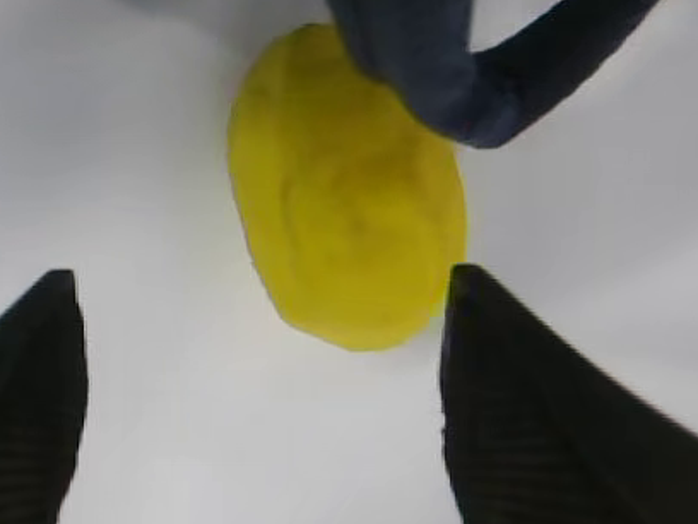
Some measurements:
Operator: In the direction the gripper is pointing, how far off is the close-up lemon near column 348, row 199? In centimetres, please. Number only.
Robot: 5.5
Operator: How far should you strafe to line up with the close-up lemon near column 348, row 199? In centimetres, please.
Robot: 1.9 right
